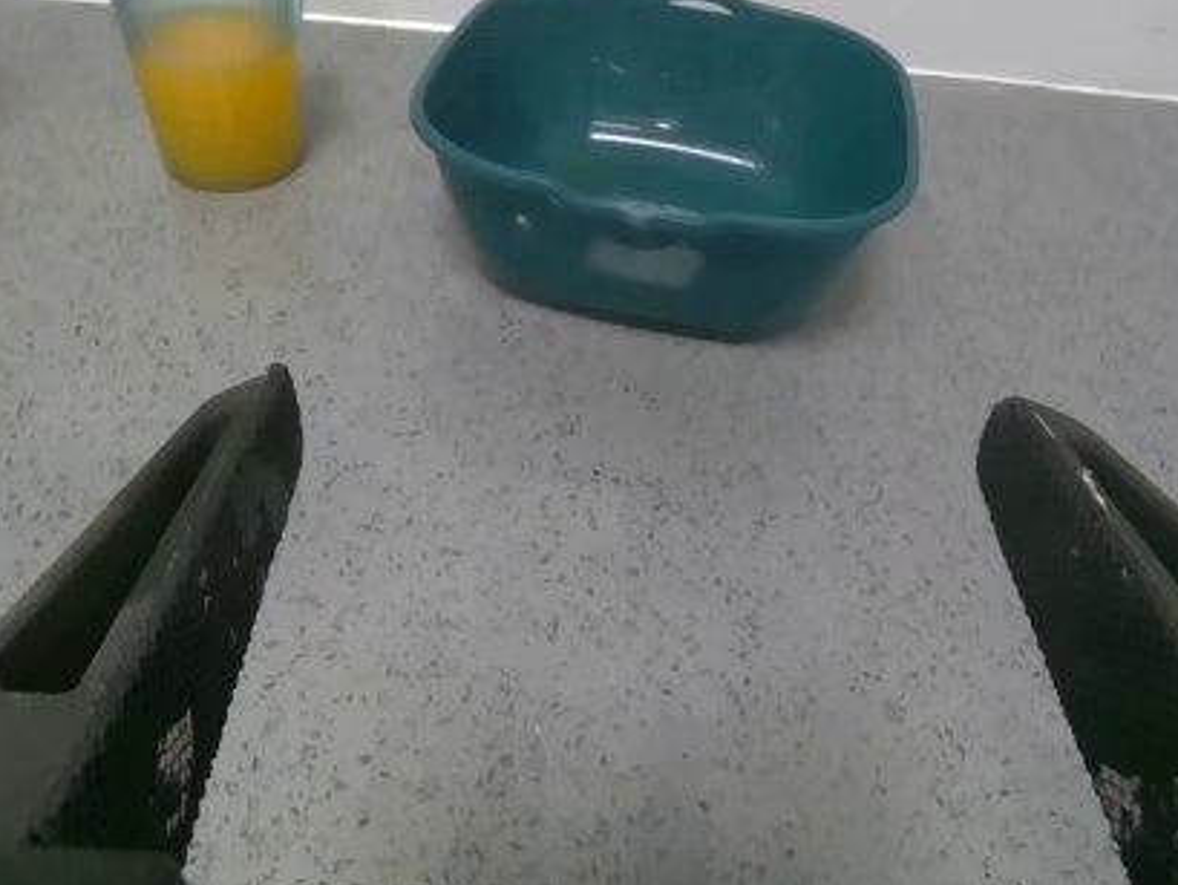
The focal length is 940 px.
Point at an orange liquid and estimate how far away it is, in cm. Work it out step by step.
Location: (211, 61)
Edge pixels: (210, 12), (224, 187)
Size in the image = sqrt((224 - 210)**2 + (187 - 12)**2) = 176 px
True size ~ 9.3 cm
Distance = focal length * true size / size in the image = 940 * 9.3 / 176 = 49.7 cm
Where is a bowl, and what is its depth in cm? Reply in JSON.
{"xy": [666, 128], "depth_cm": 55.0}
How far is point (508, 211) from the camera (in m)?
0.424
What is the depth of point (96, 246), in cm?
49.0
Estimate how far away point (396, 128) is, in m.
0.585
